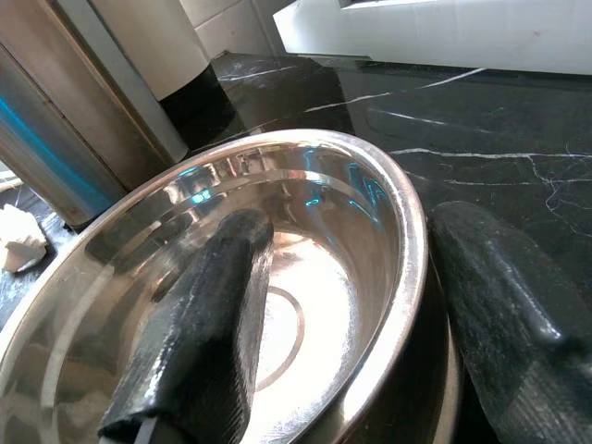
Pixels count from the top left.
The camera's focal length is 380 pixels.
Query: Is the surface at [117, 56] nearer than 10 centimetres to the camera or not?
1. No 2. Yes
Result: 1.
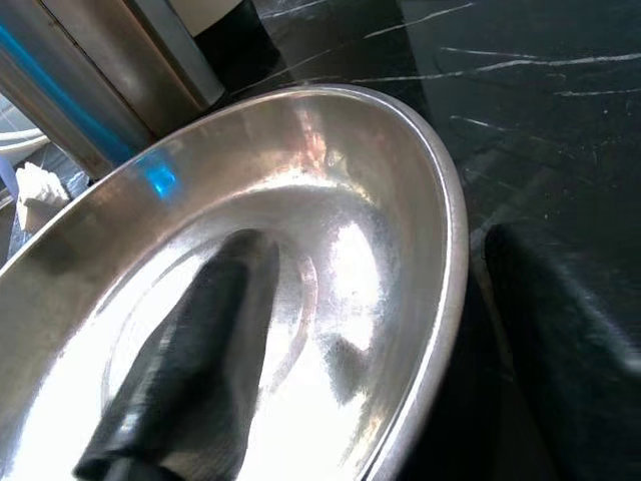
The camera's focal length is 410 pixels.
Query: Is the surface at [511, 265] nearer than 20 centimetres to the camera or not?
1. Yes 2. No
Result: 1.
